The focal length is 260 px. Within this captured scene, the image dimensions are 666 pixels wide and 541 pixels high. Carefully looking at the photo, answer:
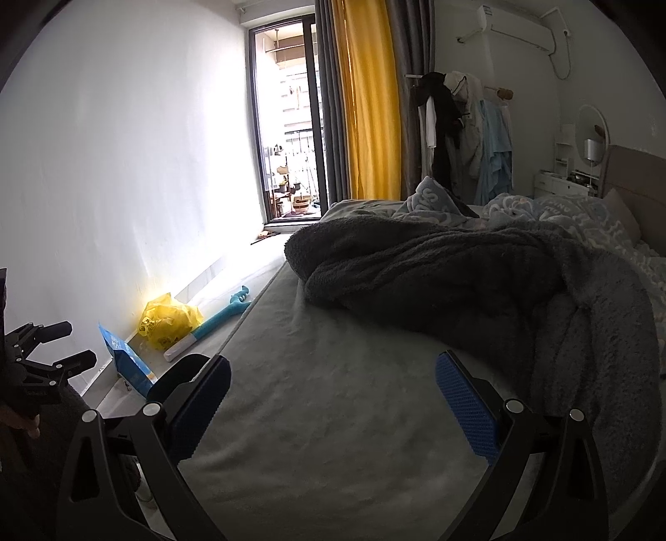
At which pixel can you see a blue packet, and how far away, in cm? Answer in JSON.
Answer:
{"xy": [129, 364], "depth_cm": 64.5}

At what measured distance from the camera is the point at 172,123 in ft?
3.58

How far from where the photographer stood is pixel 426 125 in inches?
57.44

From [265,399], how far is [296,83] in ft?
11.20

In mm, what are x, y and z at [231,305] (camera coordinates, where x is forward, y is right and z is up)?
(1254, -525, -129)

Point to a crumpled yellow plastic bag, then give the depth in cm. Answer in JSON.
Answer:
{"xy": [169, 323], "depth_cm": 99.9}

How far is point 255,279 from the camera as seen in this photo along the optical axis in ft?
5.26

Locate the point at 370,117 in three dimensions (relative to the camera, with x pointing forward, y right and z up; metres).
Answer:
(1.675, 0.289, 1.263)

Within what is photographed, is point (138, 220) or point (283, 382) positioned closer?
point (283, 382)

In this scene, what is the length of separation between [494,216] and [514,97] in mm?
1872

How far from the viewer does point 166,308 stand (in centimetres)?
104.3

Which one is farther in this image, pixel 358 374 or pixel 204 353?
pixel 204 353

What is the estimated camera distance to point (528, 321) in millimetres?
296

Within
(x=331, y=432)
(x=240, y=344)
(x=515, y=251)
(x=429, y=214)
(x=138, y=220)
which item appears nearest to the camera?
(x=331, y=432)

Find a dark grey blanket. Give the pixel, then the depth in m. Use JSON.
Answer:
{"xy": [458, 283], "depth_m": 0.364}

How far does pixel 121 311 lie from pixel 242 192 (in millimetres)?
1492

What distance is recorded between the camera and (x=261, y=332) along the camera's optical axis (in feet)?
1.40

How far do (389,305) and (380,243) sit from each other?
13.4 cm

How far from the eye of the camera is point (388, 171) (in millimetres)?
1892

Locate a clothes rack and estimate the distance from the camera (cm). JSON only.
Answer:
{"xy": [462, 133], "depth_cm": 152.7}

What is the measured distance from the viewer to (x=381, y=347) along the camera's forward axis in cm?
38.9
